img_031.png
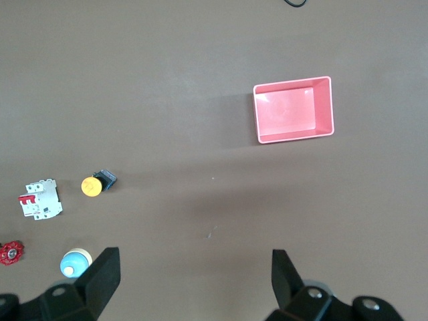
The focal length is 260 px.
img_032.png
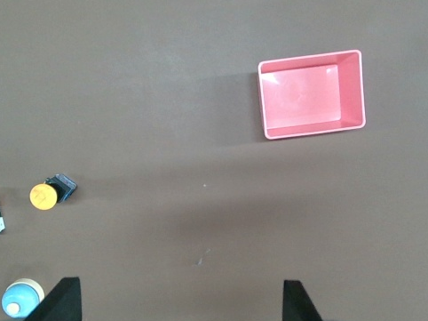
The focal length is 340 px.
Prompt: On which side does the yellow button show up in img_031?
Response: left

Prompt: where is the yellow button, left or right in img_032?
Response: left

